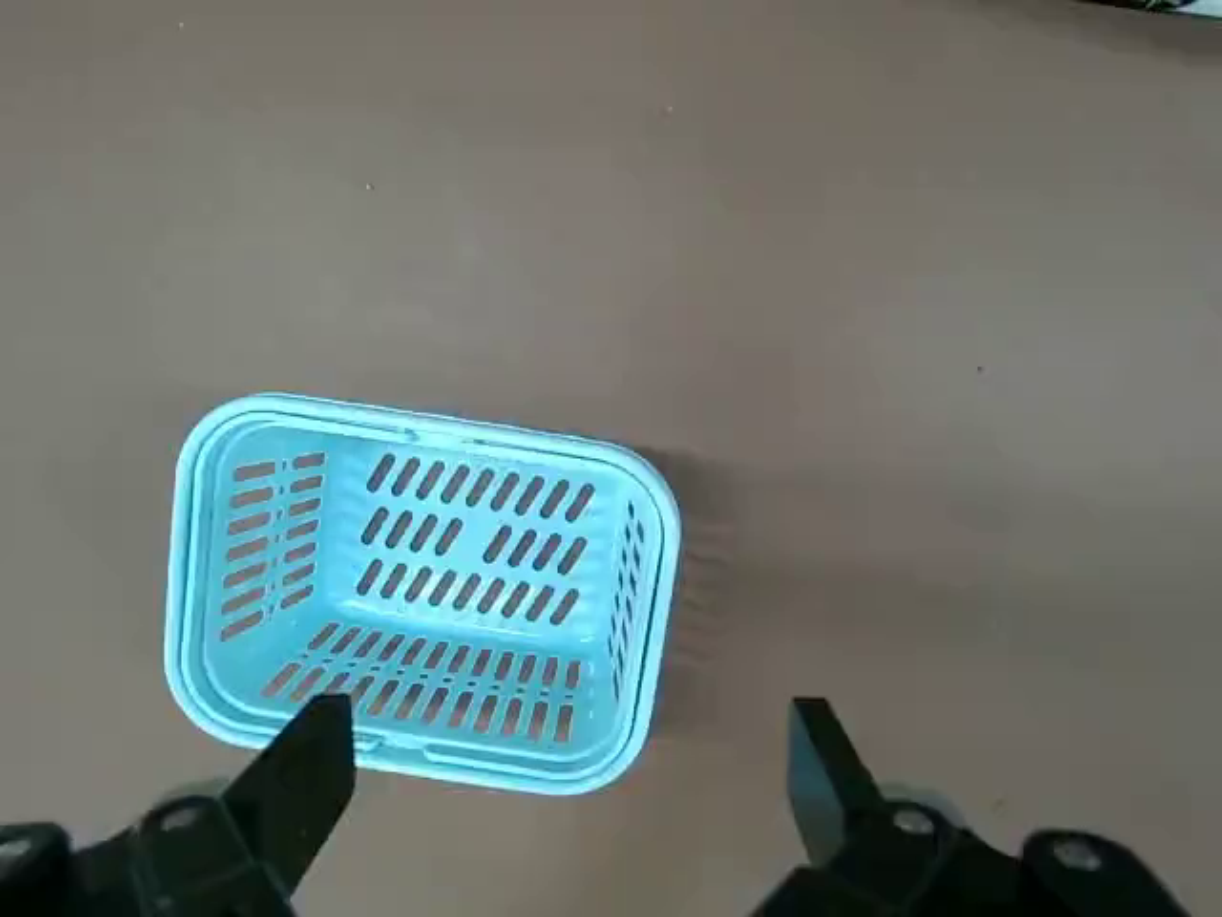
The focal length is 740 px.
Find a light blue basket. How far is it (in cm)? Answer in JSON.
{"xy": [464, 574], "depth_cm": 65.1}
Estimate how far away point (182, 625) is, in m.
0.480
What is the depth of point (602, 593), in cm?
64.8
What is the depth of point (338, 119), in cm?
60.9
